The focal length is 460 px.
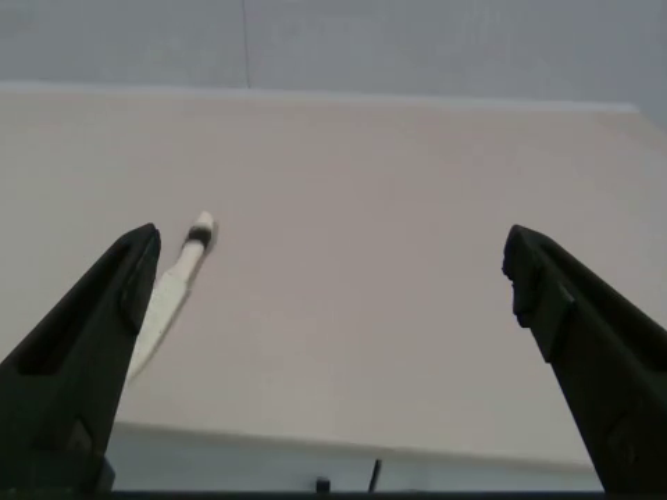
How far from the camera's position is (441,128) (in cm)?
63.0

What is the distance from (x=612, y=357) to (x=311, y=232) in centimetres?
37.8

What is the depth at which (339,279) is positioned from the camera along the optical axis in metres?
0.407

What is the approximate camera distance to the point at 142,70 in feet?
2.380

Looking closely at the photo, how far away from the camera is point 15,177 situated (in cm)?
50.7

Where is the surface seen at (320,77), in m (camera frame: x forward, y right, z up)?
(0.726, -0.023, 0.278)

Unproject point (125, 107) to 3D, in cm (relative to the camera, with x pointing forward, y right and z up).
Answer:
(65.0, -31.0, 21.2)

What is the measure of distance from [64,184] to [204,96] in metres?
0.271

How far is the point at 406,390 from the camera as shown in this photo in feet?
1.080

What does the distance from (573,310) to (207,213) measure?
1.344 feet

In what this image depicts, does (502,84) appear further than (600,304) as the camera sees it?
Yes

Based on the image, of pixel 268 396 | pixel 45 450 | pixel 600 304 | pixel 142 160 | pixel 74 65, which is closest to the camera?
pixel 45 450

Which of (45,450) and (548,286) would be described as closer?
(45,450)

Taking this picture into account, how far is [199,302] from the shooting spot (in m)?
0.379

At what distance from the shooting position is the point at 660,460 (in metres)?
0.071

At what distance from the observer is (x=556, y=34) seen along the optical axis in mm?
674

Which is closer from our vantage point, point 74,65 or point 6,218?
point 6,218

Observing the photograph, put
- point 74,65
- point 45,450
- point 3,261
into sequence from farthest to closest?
point 74,65, point 3,261, point 45,450

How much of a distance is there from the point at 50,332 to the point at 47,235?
1.395 ft

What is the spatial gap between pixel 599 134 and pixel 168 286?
23.82 inches

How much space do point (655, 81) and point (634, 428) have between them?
2.718 ft

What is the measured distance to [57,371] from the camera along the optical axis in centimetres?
7.7

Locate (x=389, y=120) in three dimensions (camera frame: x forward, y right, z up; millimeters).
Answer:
(645, 78, 183)
